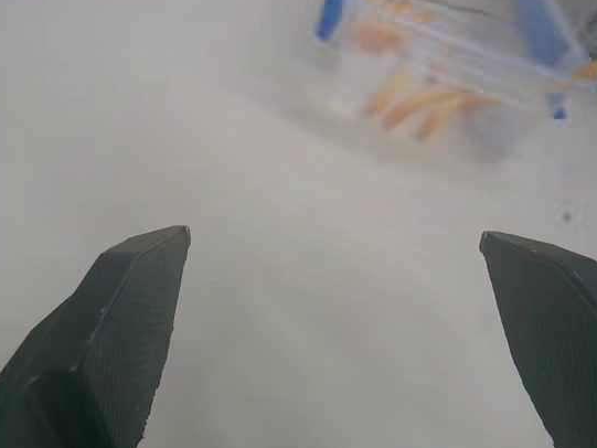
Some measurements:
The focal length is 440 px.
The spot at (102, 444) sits 6 centimetres from the camera.
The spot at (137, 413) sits 7 centimetres from the camera.
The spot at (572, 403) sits 7 centimetres from the camera.
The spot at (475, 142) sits 21 centimetres from the camera.
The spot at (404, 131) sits 21 centimetres from the camera.
